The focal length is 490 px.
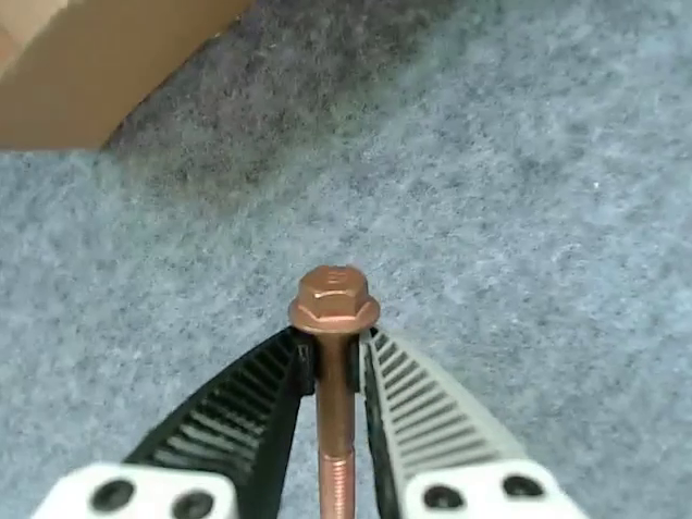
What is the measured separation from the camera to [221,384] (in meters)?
0.099

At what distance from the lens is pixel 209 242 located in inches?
5.98

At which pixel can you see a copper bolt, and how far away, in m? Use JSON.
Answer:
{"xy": [335, 369], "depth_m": 0.119}

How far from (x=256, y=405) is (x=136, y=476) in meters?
0.027

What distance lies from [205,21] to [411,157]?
6.6 cm

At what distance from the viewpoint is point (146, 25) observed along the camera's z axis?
0.110 meters

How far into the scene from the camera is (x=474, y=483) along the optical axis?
0.074 metres

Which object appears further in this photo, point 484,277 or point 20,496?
point 20,496

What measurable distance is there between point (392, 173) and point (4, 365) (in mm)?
145

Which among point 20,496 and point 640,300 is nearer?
point 640,300

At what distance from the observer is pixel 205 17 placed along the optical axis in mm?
127

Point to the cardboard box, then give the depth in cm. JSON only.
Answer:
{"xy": [97, 63], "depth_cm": 10.8}

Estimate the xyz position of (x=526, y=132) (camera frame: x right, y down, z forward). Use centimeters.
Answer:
(5.0, -3.5, 13.7)

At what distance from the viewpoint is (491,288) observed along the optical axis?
0.481 feet

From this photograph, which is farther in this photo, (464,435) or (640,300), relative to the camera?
(640,300)

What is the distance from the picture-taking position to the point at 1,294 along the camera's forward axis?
0.533ft

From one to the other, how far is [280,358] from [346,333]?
0.054ft

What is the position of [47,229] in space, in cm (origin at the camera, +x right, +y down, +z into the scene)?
(-9.5, -1.0, 15.6)

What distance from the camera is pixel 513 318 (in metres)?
0.148
